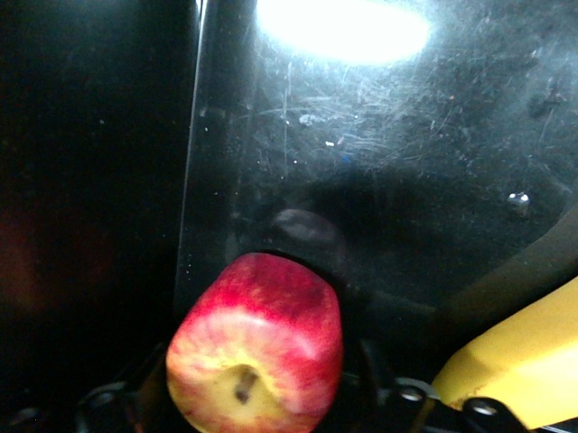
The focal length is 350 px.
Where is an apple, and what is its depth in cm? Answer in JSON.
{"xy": [256, 351], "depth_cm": 11.4}
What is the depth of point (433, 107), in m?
0.14
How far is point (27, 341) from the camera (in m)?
0.10
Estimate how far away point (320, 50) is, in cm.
14.3
